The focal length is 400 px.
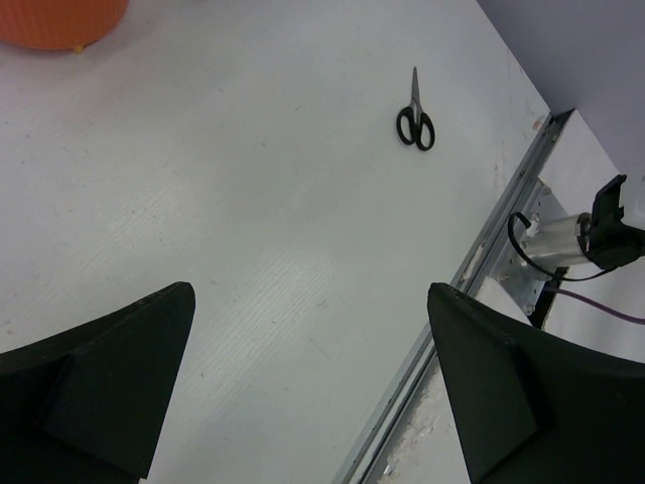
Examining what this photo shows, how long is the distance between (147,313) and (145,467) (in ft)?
0.145

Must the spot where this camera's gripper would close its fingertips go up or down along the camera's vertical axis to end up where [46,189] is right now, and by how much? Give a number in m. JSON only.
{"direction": "up", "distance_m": 0.060}

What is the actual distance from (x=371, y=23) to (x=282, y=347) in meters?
0.403

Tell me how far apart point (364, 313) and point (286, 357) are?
97 millimetres

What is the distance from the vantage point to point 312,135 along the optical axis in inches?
16.48

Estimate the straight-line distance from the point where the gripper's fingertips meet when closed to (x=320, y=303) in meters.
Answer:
0.245

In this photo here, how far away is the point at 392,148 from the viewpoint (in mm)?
471

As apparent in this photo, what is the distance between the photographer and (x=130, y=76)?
13.30 inches

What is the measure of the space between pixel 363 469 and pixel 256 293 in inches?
8.03

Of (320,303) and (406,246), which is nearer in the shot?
(320,303)

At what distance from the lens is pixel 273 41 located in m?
0.414

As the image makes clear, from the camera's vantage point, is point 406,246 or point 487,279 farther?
point 487,279

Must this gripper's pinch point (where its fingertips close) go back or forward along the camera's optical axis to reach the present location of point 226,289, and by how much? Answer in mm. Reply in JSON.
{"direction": "forward", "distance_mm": 199}

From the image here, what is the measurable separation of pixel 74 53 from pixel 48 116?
0.059m

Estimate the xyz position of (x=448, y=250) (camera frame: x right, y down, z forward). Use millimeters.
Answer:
(154, 4, 489)

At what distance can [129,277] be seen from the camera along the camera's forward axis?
31.3 cm

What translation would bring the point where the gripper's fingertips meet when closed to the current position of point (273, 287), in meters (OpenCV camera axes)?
(-0.043, 0.022, 0.221)

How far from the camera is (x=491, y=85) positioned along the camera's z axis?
1.933ft

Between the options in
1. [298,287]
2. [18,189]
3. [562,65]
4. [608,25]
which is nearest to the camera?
[18,189]

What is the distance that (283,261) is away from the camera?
379mm

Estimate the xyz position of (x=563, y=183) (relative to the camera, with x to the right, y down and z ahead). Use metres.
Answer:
(0.383, -0.103, 0.626)

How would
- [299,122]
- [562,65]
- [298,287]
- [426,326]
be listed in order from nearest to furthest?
1. [298,287]
2. [299,122]
3. [426,326]
4. [562,65]

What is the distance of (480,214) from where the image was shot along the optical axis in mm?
530

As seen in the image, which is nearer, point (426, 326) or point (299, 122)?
point (299, 122)

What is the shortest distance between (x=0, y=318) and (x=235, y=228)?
0.598 feet

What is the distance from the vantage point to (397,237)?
1.485ft

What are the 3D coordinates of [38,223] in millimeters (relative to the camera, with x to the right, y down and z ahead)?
(-213, -18, 289)
